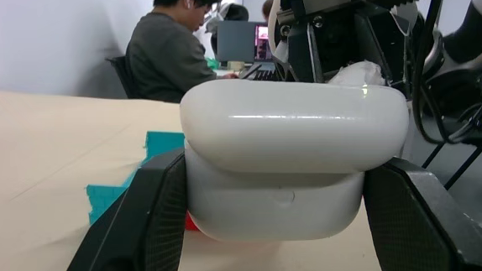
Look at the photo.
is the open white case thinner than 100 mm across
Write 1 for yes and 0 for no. 1
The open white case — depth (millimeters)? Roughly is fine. 77
